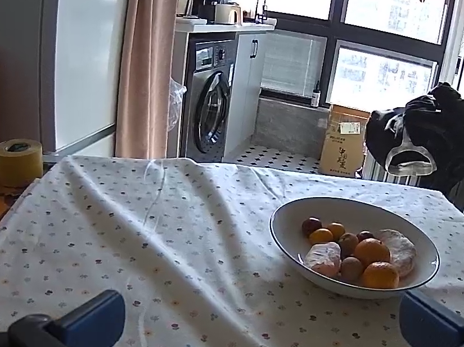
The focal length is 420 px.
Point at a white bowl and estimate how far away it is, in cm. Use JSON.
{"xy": [357, 216], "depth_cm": 56.7}
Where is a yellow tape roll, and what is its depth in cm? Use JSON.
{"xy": [16, 158], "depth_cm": 53.9}
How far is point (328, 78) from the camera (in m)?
2.995
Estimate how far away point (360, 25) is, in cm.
280.7
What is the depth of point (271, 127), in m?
3.148
